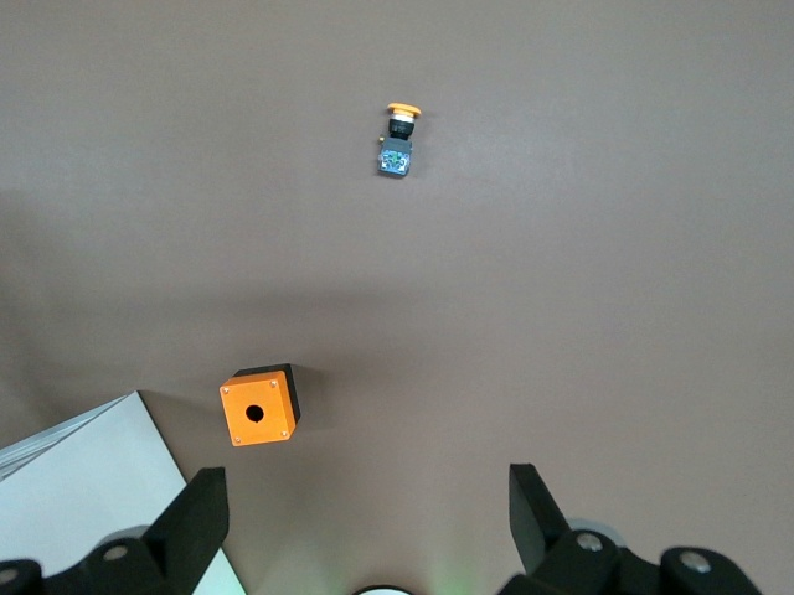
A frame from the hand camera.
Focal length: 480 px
Operator: Give the straight-line distance between the orange box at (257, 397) and the tool tip. (Unit: inches) Reply in plain English.
Robot: 17.4in in a straight line.
